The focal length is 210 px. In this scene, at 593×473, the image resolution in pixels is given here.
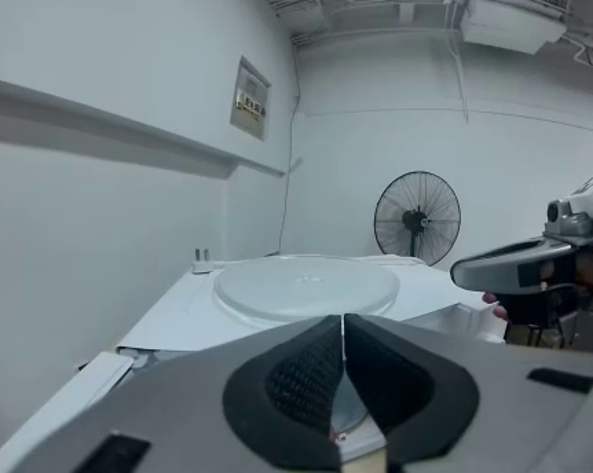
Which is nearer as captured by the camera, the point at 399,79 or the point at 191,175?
the point at 191,175

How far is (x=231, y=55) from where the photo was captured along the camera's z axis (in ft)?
3.71

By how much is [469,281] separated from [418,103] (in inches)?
83.96

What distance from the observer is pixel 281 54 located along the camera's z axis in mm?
1641

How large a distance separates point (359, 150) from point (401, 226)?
0.83 meters

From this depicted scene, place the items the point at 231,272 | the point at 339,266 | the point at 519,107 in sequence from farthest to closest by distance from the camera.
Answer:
the point at 519,107 → the point at 339,266 → the point at 231,272

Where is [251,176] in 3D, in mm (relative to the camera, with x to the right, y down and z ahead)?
(-386, -488, 1683)

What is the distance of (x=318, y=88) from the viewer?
1.89 m

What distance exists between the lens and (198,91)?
1.00m

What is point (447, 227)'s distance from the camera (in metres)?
1.35

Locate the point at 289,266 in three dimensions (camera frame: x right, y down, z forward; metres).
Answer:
(-0.013, 0.055, 0.388)

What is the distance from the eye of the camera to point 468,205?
1446 millimetres

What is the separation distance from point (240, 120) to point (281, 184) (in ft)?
2.59

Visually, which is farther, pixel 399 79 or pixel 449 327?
pixel 399 79

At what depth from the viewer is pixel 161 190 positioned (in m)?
1.08

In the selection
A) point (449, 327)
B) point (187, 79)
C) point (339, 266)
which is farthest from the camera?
point (187, 79)

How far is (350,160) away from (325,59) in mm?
1252

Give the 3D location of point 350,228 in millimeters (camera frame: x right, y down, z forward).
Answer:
(500, -66, 1897)

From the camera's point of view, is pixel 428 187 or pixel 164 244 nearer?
pixel 164 244

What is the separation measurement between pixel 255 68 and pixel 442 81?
1780 millimetres

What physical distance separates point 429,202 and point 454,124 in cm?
88.5

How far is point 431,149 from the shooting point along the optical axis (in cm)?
152.5

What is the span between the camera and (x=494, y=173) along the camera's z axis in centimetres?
130.1
